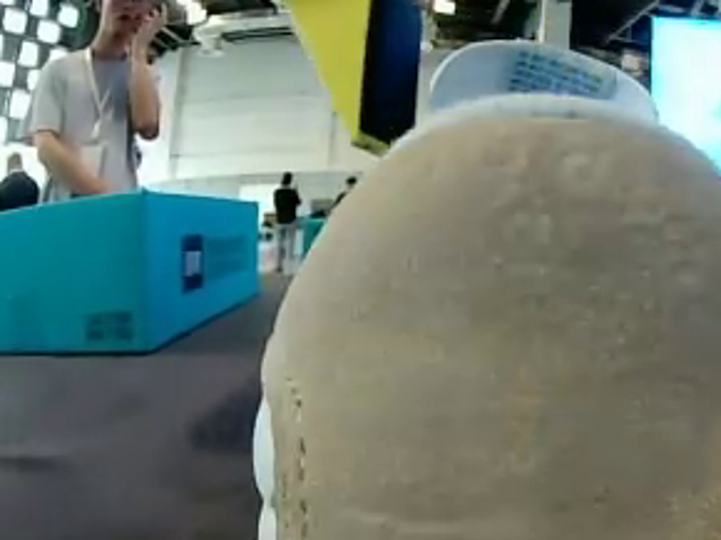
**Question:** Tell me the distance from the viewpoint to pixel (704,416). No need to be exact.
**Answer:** Maybe 6 centimetres.

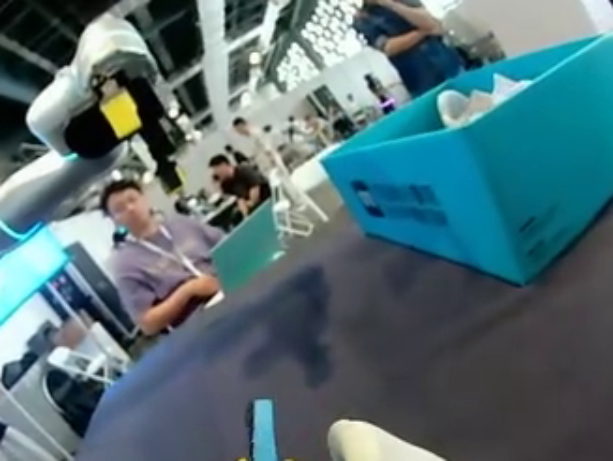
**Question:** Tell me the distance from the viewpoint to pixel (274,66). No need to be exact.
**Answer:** Maybe 754 centimetres.

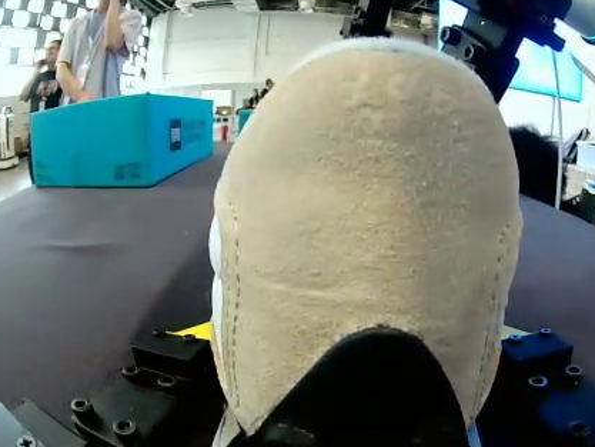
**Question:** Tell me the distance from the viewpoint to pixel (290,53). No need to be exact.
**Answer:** Maybe 608 centimetres.

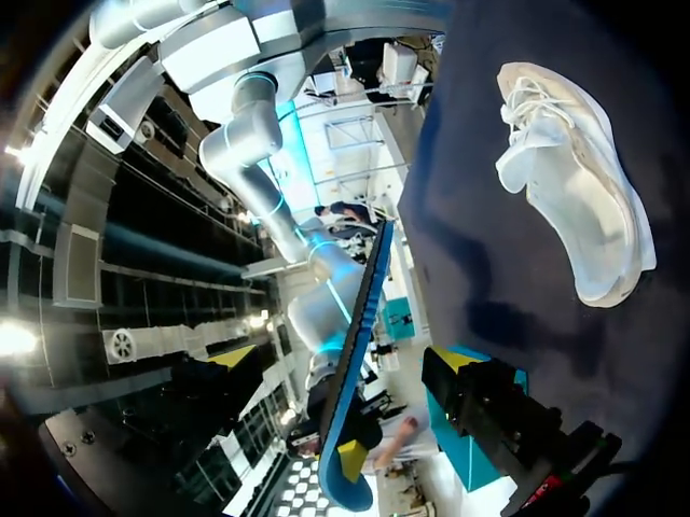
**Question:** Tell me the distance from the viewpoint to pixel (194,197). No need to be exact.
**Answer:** Maybe 444 centimetres.

